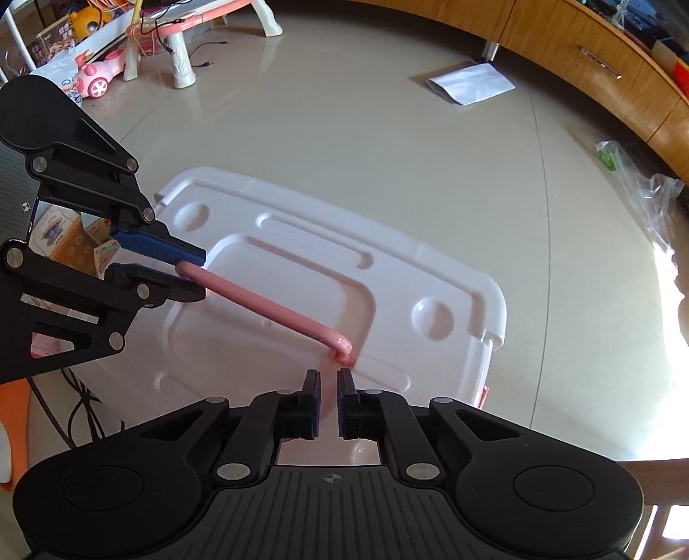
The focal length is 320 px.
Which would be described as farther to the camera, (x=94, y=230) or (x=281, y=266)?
(x=94, y=230)

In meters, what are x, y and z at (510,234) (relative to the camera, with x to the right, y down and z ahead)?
(0.275, -0.102, 0.421)

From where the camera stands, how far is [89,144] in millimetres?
101

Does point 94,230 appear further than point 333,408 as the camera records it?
Yes

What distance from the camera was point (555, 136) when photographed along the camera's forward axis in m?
0.537

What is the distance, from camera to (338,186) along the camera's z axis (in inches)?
17.01

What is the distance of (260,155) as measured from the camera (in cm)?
44.9

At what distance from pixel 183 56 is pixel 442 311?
2.270 feet

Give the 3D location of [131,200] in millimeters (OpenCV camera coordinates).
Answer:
(-87, -45, 120)

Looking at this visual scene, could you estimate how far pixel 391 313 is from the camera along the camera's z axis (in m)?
0.171

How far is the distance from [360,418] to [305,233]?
12.4 cm

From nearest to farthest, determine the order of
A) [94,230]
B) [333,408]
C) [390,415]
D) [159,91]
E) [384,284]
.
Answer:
[390,415]
[333,408]
[384,284]
[94,230]
[159,91]

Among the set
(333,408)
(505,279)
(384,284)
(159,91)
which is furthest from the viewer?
(159,91)

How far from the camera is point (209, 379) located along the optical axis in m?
0.154

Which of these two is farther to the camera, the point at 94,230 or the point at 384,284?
the point at 94,230

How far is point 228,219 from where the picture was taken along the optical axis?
0.192 meters

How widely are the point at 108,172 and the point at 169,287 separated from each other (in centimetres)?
6.4

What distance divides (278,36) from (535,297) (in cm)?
82.9

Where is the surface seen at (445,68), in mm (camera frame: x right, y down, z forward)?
(286, -567, 591)

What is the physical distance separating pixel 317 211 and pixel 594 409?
0.473m

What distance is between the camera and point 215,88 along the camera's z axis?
0.520m

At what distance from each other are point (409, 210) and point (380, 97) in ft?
0.917

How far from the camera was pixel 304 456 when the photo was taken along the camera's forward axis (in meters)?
0.143
